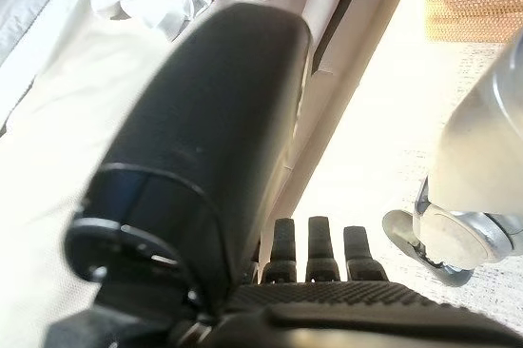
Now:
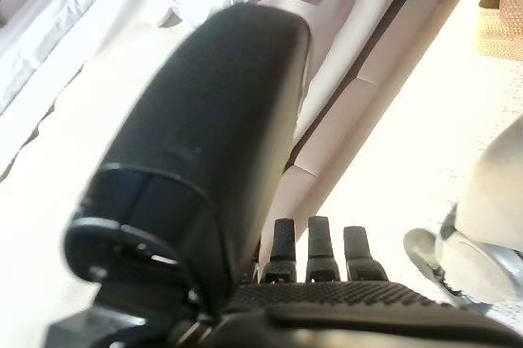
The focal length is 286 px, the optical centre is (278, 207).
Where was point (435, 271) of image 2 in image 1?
[415, 248]
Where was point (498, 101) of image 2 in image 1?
[451, 81]
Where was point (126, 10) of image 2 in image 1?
[74, 22]
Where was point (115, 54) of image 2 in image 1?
[67, 67]
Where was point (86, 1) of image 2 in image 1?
[27, 17]
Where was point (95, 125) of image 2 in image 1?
[54, 142]
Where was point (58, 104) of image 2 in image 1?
[10, 125]
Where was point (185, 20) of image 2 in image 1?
[139, 24]
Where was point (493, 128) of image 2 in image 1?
[450, 108]
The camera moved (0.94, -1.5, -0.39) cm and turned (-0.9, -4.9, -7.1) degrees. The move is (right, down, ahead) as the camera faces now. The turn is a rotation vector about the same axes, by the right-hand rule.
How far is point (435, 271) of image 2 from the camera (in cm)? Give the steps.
Same point in image 1: (415, 248)
Lens distortion: small
Corrected for the turn = (415, 248) rotated by (0.9, 4.9, 7.1) degrees = (440, 264)
Shift in y = 264 - 271 = -7 px, too small to triangulate
Estimated depth: about 58.1 cm
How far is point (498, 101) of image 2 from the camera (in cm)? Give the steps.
Same point in image 1: (451, 81)
Lens distortion: small
Corrected for the turn = (451, 81) rotated by (0.9, 4.9, 7.1) degrees = (504, 93)
Shift in y = 93 - 101 = -8 px, too small to triangulate
Estimated depth: about 70.0 cm
